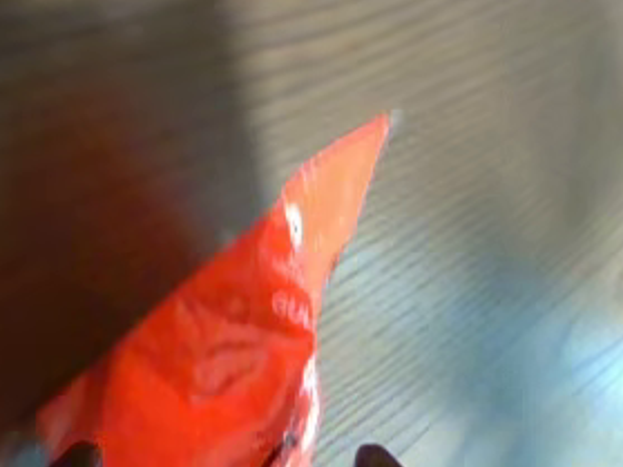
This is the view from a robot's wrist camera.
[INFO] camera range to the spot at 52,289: 0.128 m
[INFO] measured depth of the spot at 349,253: 0.199 m
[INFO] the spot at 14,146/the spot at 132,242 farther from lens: The spot at 132,242
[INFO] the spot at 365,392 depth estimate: 0.227 m
